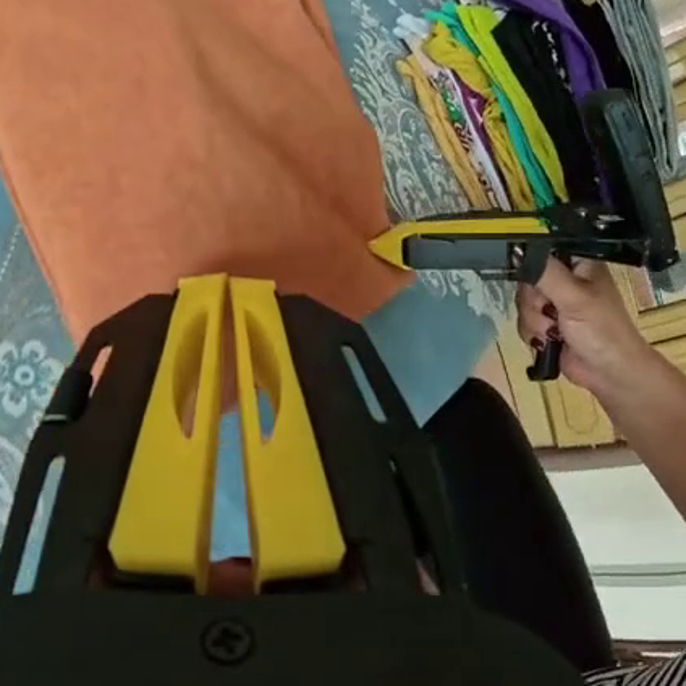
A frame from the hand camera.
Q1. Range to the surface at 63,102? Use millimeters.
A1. About 177 mm.

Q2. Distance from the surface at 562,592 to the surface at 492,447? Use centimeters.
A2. ~17.3 cm

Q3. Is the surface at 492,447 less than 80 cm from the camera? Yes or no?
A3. Yes.

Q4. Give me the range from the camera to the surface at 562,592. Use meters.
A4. Depth: 0.413 m.

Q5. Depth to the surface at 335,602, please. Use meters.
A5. Around 0.056 m.

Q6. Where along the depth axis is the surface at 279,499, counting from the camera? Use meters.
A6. The depth is 0.073 m.

